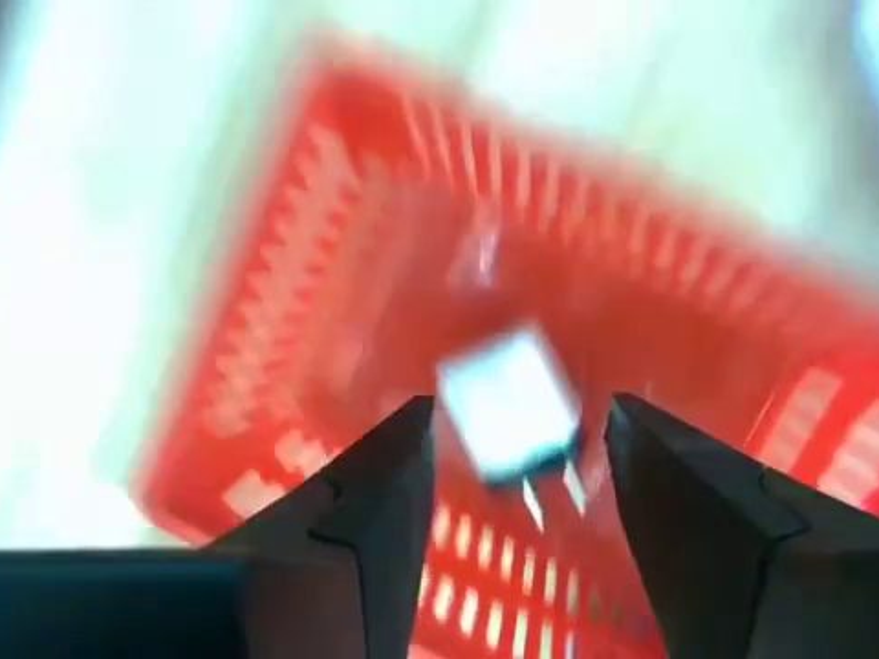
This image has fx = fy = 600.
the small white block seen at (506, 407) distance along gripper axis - 48 mm
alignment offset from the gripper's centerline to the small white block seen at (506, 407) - 3 mm left, then 22 mm down
